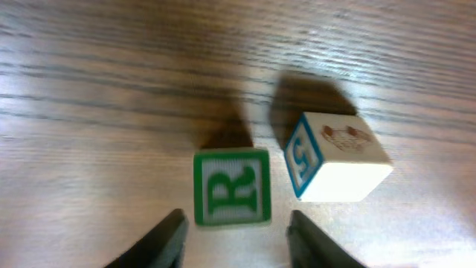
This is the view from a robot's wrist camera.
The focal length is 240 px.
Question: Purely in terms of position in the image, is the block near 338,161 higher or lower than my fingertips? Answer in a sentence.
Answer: In the image, the block near 338,161 appears higher than the fingertips.

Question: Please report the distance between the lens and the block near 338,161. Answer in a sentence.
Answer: Its depth is about 0.088 m.

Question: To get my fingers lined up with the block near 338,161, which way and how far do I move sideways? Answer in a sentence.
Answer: It comes to 0.038 m right.

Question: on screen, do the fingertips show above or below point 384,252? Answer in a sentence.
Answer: The fingertips appear above point 384,252 in the camera image.

